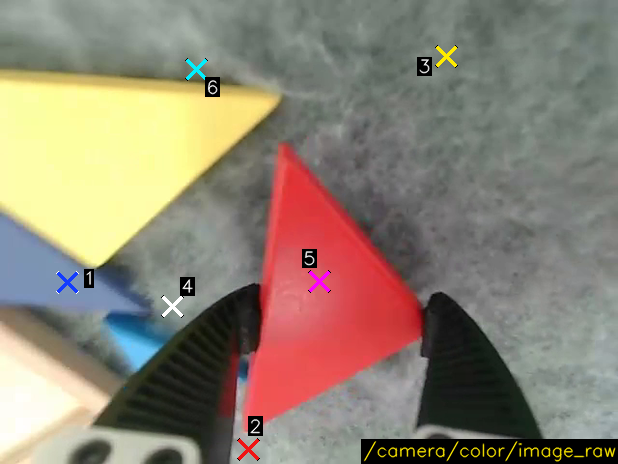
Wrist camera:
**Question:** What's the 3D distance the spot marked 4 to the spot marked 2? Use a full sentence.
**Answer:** The spot marked 4 and the spot marked 2 sit about 3.0 inches from each other.

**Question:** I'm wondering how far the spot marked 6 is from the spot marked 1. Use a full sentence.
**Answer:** The distance from the spot marked 1 to the spot marked 6 is 3.0 inches.

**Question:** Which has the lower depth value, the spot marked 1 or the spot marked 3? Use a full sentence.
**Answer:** The spot marked 1 and the spot marked 3 differ in depth, and the closer of them is the spot marked 3.

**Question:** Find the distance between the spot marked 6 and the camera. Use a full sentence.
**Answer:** The picture puts the spot marked 6 at a depth of 4.1 inches.

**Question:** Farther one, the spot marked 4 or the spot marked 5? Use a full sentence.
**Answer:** In this photo, of the spot marked 4 and the spot marked 5, the more distant one is the spot marked 4.

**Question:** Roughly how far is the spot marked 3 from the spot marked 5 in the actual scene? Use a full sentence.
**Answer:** The actual distance between the spot marked 3 and the spot marked 5 is close to 2.4 inches.

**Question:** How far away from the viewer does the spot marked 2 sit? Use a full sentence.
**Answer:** The camera sees the spot marked 2 at a depth of 7.0 inches.

